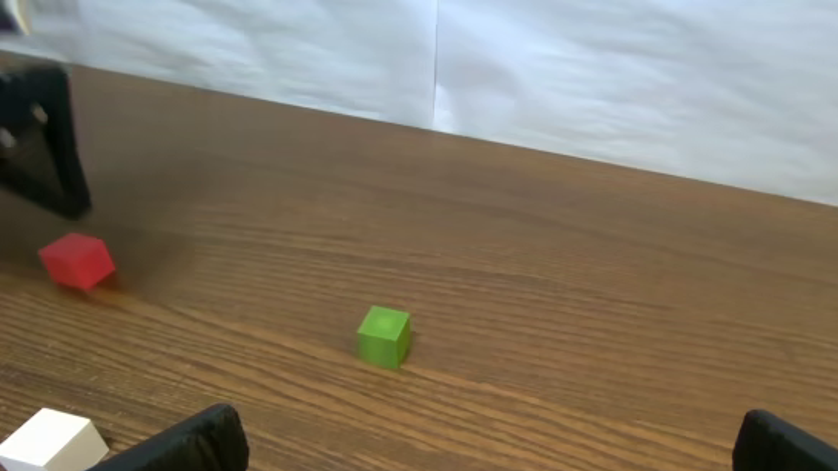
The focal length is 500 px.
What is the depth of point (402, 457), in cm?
27.3
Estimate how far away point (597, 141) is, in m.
0.610
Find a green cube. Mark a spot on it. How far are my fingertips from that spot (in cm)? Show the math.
Where the fingertips would meet: at (488, 435), depth ≈ 9.9 cm
Green cube: at (386, 329), depth ≈ 32.0 cm
Ahead = object depth − fingertip depth = 32.0 − 9.9 = 22.1 cm
Right of the fingertips ≈ -6.5 cm
Down from the fingertips ≈ 0.0 cm
Straight-line distance = √(ahead² + right² + down²) = √(22.1² + (-6.5)² + 0.0²) = 23.0 cm
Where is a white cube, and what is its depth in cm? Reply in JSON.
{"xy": [54, 447], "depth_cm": 22.9}
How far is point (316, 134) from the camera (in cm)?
60.6
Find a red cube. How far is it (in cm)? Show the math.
Location: (75, 258)
Edge pixels: (64, 236), (92, 285)
Span in the image = √((92 − 64)² + (285 − 236)²) = 56 px
Real span ≈ 3.9 cm
Distance = focal length × real span / span in the image = 500 × 3.9 / 56 = 34.8 cm
